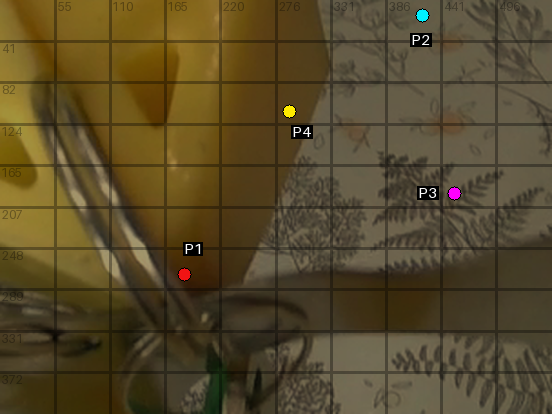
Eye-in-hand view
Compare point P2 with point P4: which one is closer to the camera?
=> point P4
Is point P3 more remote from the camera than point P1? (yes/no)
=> yes
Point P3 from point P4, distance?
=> 24.4 cm
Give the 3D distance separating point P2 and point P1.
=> 34.9 cm
